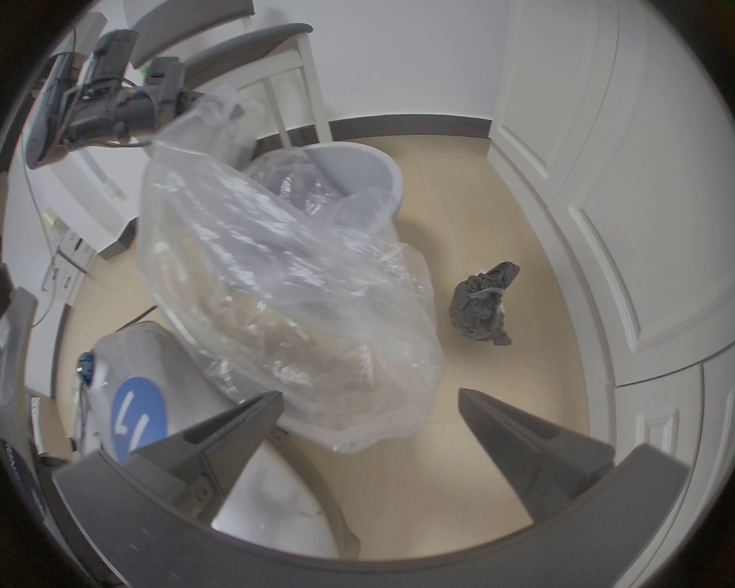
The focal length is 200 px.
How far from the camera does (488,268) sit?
15.26 inches

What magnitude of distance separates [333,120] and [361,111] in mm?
124

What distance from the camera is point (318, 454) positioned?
272 millimetres

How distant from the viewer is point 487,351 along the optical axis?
12.45 inches

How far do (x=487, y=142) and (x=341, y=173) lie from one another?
0.859 m

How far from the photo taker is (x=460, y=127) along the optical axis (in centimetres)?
64.4

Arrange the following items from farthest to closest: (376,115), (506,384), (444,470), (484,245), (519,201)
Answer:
(376,115) > (519,201) > (484,245) > (506,384) > (444,470)

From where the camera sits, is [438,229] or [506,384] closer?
[506,384]

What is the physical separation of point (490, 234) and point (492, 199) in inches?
6.05

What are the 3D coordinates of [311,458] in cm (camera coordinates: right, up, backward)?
(-9.5, -27.7, -26.9)

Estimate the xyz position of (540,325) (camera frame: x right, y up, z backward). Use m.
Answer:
(0.352, -0.062, -0.320)

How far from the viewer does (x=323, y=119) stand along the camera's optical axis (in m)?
0.353

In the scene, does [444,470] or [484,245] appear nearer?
[444,470]

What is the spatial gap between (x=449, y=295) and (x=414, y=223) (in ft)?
0.672

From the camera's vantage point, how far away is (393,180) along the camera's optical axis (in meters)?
0.176

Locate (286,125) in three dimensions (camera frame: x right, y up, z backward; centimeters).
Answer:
(-34.9, 72.4, -65.1)

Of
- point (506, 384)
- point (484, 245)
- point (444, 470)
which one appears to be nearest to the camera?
point (444, 470)

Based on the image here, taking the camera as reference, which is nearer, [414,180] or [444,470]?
[444,470]

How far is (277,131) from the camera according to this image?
668 millimetres

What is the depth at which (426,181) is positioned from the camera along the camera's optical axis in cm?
53.9

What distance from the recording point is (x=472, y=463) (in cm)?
23.6

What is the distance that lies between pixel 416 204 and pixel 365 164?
0.310 metres

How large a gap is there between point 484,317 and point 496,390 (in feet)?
0.606
